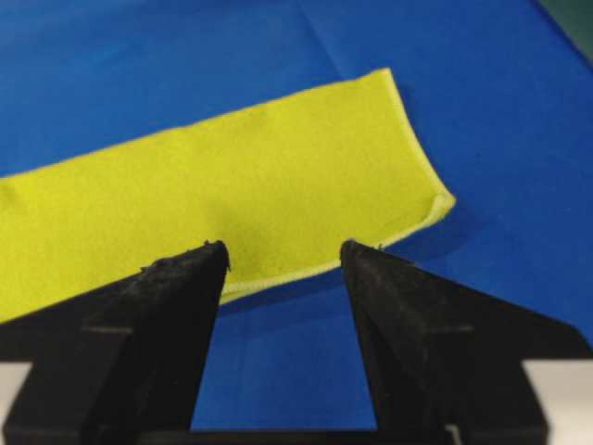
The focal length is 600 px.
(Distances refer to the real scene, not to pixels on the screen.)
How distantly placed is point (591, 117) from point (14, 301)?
37.5 centimetres

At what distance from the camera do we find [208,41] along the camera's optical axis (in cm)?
47.7

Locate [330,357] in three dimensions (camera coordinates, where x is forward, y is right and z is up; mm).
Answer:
(313, 19, -65)

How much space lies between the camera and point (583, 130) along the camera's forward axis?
0.390 meters

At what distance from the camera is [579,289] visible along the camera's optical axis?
1.064 ft

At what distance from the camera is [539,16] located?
0.463 metres

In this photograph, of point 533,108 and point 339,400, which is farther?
point 533,108

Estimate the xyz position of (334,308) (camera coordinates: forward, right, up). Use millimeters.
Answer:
(330, 23, -42)

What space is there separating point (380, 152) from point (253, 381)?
0.169m

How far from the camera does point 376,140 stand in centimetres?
39.3

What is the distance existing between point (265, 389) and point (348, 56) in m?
0.264

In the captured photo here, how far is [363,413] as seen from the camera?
0.293m

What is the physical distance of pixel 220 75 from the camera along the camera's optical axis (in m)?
0.451

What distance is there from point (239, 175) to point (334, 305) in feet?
0.355

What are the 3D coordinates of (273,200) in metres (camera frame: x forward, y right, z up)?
(0.371, -0.012, 0.019)

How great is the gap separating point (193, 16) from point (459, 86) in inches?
8.89

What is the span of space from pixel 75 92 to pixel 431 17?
0.919 feet

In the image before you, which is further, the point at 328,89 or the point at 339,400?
the point at 328,89

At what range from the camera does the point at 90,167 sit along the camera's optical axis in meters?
0.388

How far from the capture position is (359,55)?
45.3cm

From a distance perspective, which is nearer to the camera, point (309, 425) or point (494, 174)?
point (309, 425)
